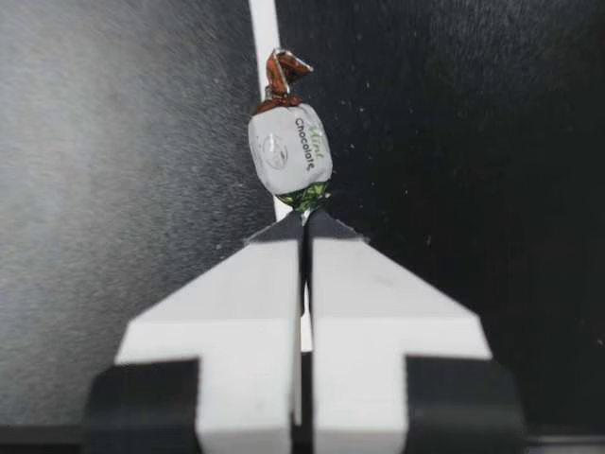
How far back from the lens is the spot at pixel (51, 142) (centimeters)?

24.7

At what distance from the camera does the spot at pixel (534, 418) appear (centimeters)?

24.7

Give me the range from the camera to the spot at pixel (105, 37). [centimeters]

24.0

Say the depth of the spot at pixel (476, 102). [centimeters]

23.6

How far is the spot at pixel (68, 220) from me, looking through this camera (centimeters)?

24.6

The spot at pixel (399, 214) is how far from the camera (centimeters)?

23.9

